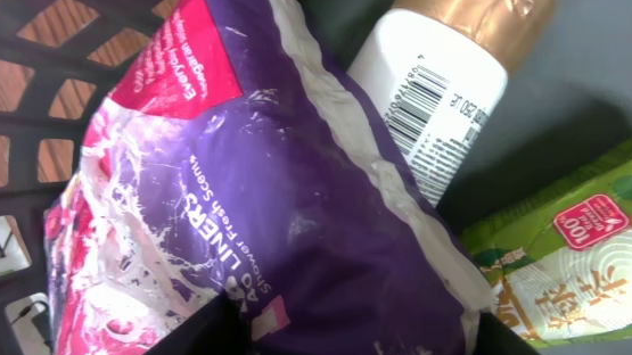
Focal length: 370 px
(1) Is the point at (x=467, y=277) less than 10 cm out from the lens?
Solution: yes
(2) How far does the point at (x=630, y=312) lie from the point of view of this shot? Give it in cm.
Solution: ~9 cm
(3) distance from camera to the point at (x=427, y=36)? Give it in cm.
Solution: ~11 cm
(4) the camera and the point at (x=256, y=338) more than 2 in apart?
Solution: yes
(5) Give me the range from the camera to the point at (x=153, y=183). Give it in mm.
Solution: ~92 mm
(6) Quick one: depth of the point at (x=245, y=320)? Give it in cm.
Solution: ~8 cm
